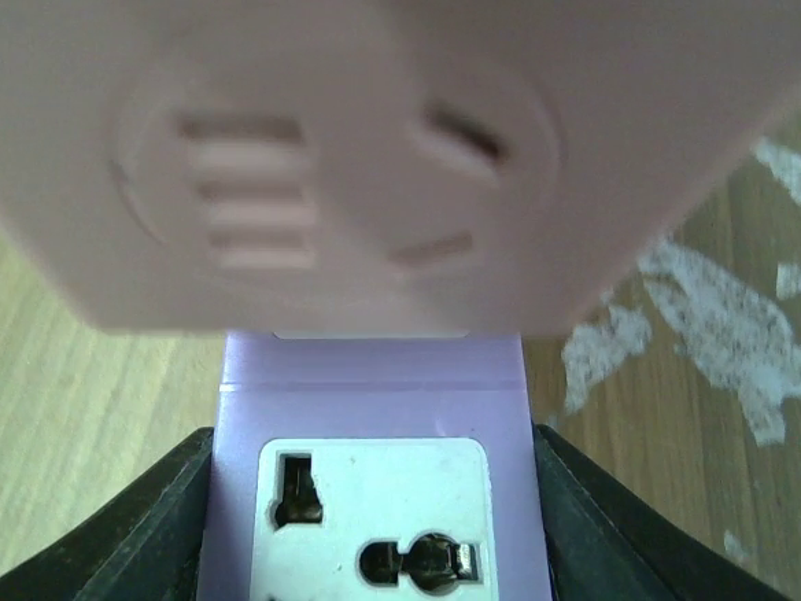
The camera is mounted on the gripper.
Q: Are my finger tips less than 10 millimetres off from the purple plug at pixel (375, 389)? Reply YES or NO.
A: NO
